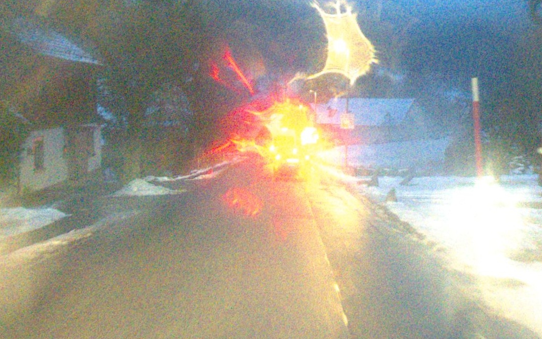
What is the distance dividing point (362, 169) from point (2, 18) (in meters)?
23.6

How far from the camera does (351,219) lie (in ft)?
60.5

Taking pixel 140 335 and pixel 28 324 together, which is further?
pixel 28 324

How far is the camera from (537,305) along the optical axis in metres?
8.29

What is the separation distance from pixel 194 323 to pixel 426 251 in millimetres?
6496

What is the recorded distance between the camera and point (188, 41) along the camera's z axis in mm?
31905

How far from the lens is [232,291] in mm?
9404

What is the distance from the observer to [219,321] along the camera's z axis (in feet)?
25.6

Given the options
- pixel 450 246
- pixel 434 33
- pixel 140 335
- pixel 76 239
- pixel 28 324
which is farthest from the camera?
pixel 76 239

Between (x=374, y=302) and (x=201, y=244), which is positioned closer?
(x=374, y=302)

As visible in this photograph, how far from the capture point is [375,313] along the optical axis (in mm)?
8171

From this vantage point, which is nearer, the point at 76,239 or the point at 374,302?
the point at 374,302

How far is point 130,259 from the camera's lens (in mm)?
12362

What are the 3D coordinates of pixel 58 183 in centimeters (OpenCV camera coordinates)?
(-878, 56, 3585)

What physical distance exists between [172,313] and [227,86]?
61.5 metres

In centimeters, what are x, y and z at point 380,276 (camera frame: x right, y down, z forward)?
(133, 124, 1025)

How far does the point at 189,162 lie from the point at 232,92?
11.3 m

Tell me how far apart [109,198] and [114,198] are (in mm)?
198

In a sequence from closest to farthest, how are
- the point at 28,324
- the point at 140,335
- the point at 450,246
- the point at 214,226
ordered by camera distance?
the point at 140,335
the point at 28,324
the point at 450,246
the point at 214,226

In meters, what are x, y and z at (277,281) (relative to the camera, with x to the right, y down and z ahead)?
(0.07, 1.25, 9.95)

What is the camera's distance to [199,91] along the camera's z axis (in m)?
69.2

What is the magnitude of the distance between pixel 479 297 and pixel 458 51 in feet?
11.7

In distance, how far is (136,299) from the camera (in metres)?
9.22
